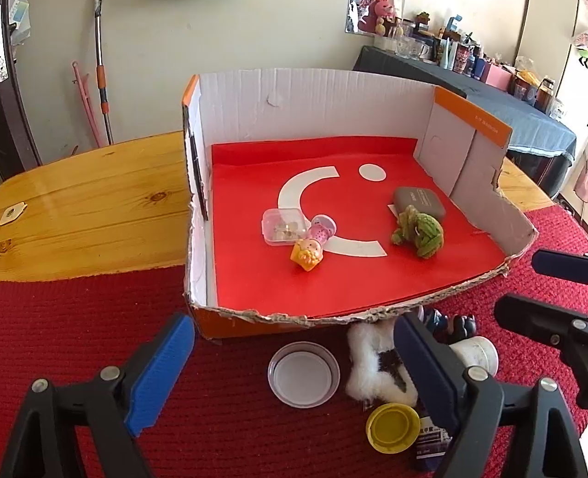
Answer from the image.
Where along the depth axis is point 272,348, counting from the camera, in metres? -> 0.168 m
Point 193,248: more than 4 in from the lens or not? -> Yes
